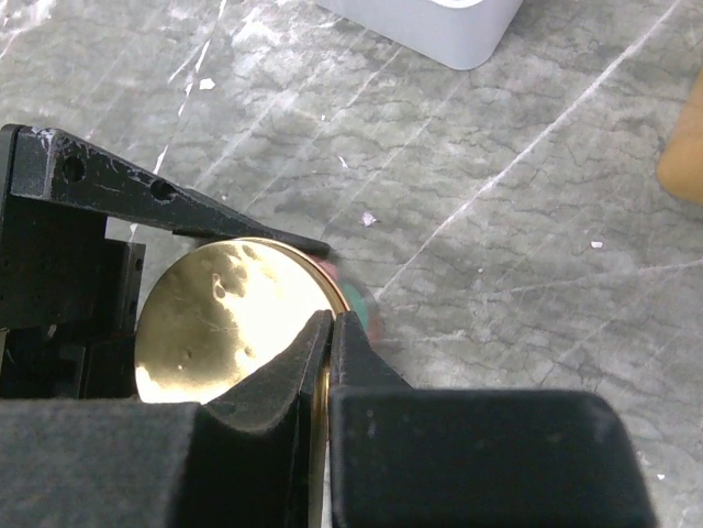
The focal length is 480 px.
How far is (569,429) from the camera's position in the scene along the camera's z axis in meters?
0.032

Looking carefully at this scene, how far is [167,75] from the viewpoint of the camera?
251 mm

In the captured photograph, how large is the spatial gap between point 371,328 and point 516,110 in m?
0.116

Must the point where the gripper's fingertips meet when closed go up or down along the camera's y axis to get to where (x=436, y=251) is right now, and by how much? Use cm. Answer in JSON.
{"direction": "up", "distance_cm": 2.4}

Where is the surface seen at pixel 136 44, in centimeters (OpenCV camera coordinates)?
(-11.7, -11.9, 25.7)

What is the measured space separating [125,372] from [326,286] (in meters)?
0.110

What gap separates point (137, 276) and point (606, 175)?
0.212 metres

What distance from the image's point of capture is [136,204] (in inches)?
6.38

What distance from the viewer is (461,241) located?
0.693 ft

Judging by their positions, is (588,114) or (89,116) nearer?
(588,114)

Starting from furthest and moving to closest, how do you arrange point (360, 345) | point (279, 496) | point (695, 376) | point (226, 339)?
1. point (695, 376)
2. point (226, 339)
3. point (360, 345)
4. point (279, 496)

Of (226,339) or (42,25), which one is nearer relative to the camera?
(226,339)

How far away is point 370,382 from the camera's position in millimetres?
88

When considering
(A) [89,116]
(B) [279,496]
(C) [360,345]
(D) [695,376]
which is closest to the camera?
(B) [279,496]

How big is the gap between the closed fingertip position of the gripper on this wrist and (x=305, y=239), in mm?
76

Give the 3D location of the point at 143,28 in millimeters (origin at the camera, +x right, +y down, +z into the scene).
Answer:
(-113, -128, 256)

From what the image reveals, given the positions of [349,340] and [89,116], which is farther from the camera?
[89,116]

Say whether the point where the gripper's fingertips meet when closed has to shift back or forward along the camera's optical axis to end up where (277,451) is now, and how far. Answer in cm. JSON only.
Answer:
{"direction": "back", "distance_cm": 10.1}

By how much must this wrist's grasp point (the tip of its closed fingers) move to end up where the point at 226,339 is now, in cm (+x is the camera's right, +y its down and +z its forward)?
(-3.7, 0.8, 1.3)

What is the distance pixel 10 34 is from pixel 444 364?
31.0 cm

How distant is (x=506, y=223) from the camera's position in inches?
8.14

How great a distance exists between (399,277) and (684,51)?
0.149 meters

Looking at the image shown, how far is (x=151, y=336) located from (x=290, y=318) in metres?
0.055

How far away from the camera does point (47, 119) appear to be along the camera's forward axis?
10.65 inches

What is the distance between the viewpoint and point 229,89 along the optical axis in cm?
24.2

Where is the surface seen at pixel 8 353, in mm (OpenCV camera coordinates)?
(-118, 31, 162)

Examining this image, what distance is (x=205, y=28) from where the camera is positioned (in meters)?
0.246
